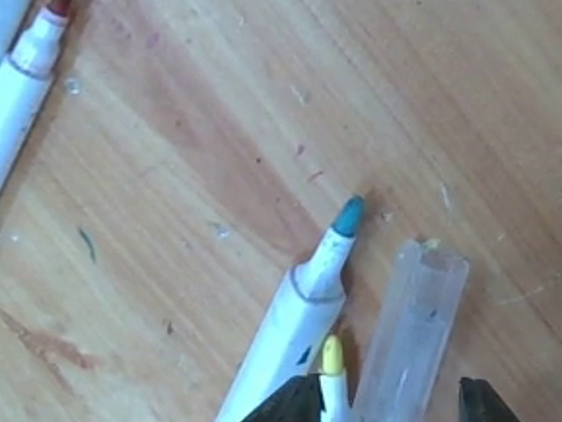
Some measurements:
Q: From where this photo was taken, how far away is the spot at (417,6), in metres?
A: 0.145 metres.
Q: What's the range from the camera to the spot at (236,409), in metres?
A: 0.176 metres.
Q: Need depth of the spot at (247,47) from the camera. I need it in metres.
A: 0.157 metres.
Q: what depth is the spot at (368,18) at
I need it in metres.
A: 0.148 metres.
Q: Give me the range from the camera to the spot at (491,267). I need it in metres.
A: 0.155 metres.
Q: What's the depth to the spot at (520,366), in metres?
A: 0.159 metres.
